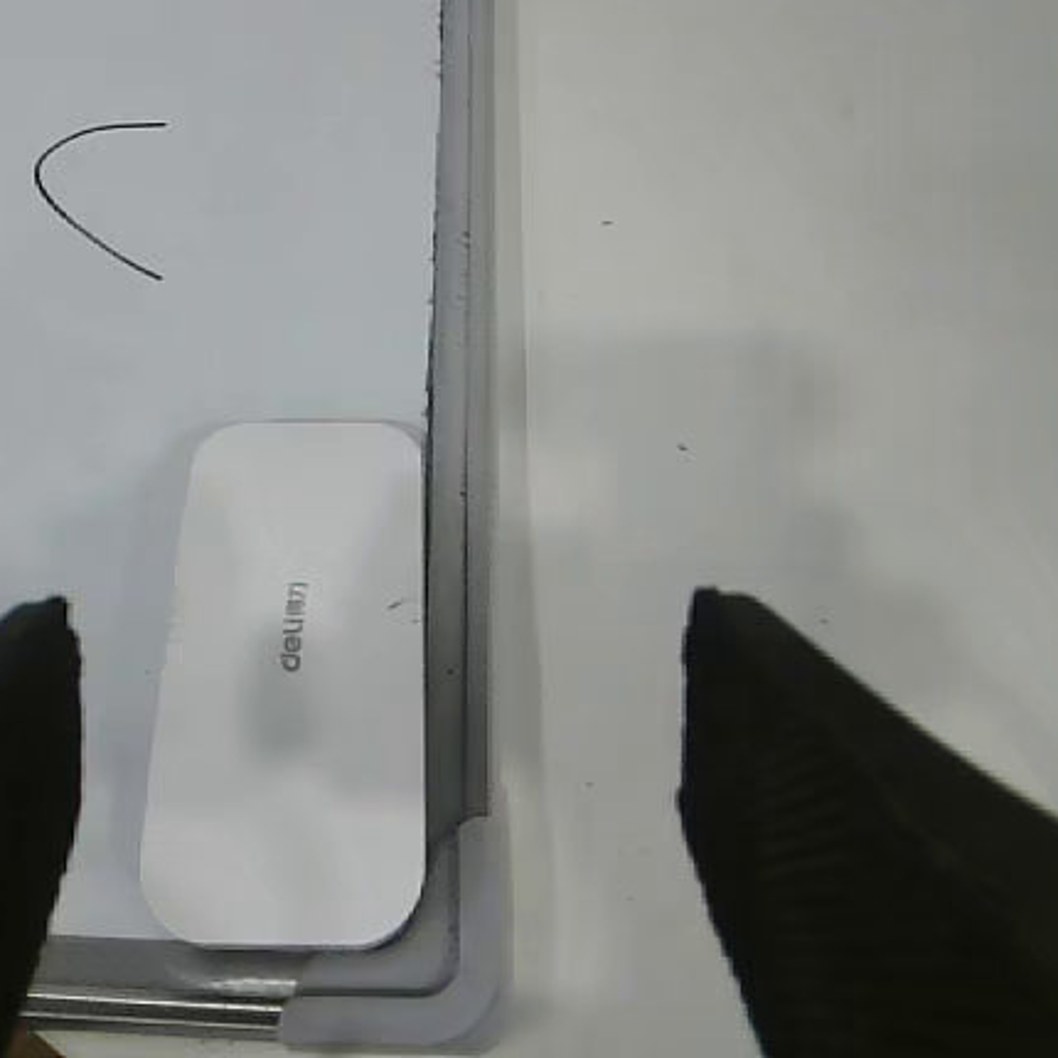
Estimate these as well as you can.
| camera depth of the white eraser (mm) | 272 |
| required jaw opening for the white eraser (mm) | 60 |
| length estimate for the white eraser (mm) | 130 |
